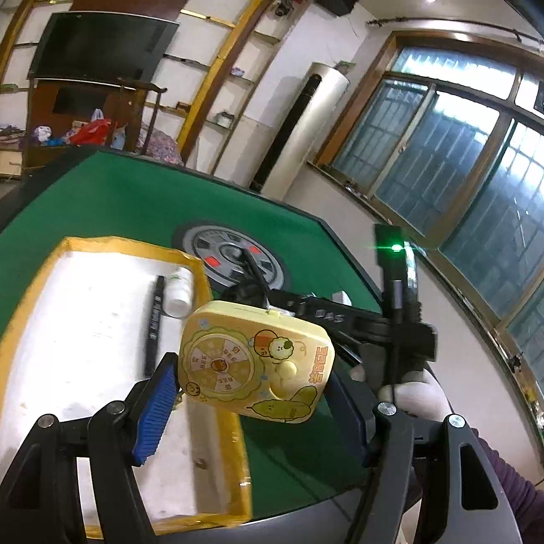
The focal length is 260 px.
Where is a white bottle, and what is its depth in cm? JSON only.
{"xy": [178, 295], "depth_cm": 27.9}
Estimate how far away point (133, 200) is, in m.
0.451
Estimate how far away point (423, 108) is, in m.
1.152
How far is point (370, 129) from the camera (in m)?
1.736
